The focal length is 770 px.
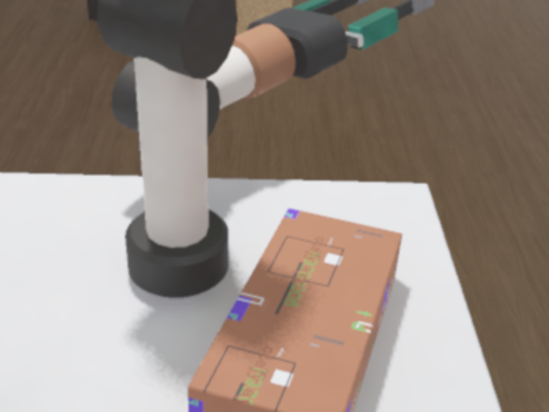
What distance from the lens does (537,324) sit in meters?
1.812

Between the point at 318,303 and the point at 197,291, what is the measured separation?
96 millimetres

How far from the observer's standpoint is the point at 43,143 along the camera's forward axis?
239.3 centimetres

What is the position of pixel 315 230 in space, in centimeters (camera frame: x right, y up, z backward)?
(2.8, -1.6, -52.1)

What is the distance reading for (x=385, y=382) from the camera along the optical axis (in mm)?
465

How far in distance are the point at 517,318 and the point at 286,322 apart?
4.953ft

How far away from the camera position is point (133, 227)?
525mm

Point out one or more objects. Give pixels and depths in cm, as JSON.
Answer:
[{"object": "box", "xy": [298, 343], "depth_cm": 43.4}]

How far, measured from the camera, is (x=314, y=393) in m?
0.404

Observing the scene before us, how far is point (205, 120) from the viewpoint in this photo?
47.5cm

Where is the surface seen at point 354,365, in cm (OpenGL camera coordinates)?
(4.4, -8.8, -42.1)

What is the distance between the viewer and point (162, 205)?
0.492 meters

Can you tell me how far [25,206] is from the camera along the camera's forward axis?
599 mm

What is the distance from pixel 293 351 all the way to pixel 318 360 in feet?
0.049
